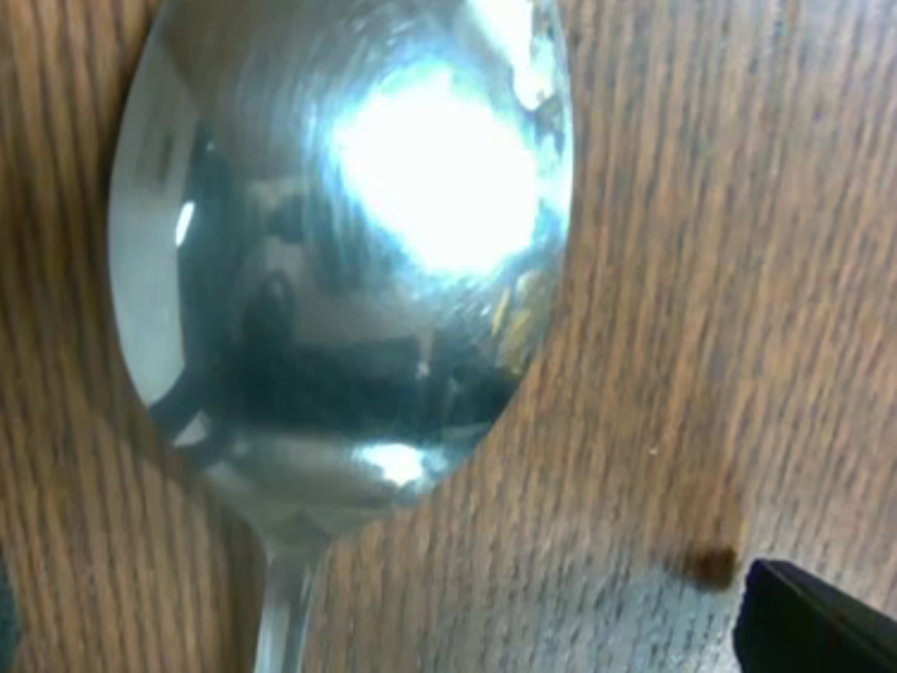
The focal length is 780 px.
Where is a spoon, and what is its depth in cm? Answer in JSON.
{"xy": [342, 170], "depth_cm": 7.4}
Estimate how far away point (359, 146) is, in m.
0.07
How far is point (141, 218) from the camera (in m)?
0.08
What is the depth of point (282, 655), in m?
0.10
